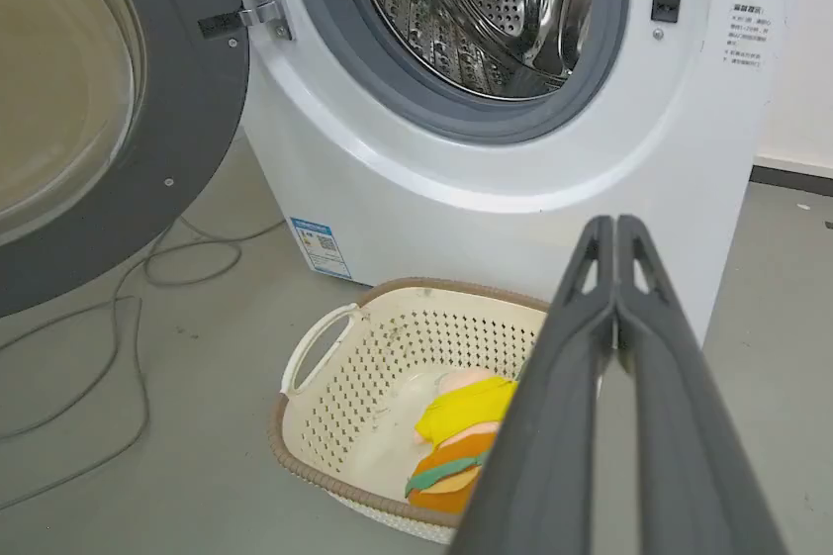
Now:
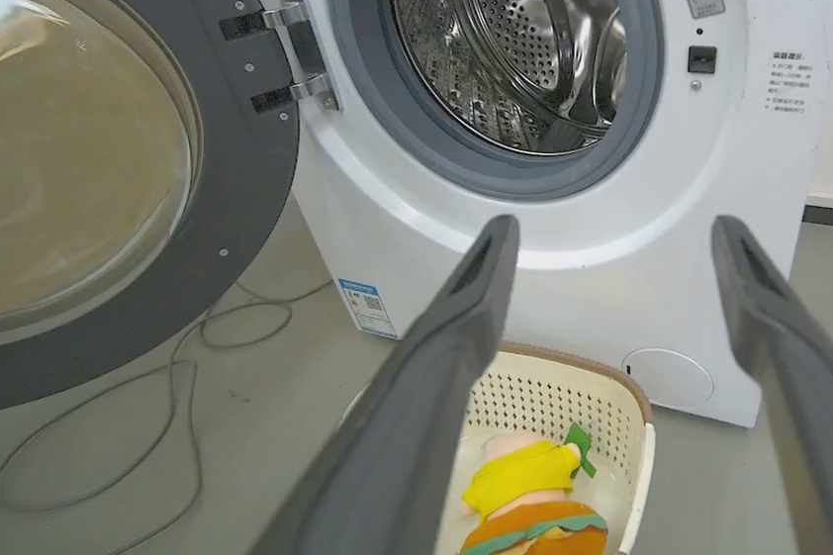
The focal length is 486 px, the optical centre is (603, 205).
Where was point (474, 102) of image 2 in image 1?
[435, 43]
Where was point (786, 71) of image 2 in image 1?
[745, 24]
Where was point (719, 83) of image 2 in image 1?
[681, 33]
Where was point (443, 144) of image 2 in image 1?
[402, 82]
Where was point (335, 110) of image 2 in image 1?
[288, 40]
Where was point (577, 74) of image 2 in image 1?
[543, 22]
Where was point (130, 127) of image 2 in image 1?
[67, 43]
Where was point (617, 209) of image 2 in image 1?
[576, 155]
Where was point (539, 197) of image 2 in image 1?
[498, 140]
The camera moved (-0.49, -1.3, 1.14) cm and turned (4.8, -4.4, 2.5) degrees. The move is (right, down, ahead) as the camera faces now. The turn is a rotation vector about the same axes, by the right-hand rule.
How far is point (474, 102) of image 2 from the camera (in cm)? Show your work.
Match in image 1: (435, 43)
Lens distortion: small
With the camera's turn undone = (435, 43) rotated by (-4.8, 4.4, -2.5) degrees = (473, 97)
Parallax in y = 97 - 102 = -5 px, too small to triangulate
Depth by eye: about 79.1 cm
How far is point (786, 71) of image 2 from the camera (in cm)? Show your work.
Match in image 1: (745, 24)
Lens distortion: small
With the camera's turn undone = (745, 24) rotated by (-4.8, 4.4, -2.5) degrees = (775, 58)
Parallax in y = 58 - 71 = -13 px
Pixels from centre = 58 - 205 = -147 px
Depth = (focal length * move down - pixels from centre * move ahead) / parallax = (486 * (-1.3) - (-147) * 1.14) / (-13) = (-631.8 - (-167.58)) / (-13) = -464.22 / (-13) = 35.7 cm
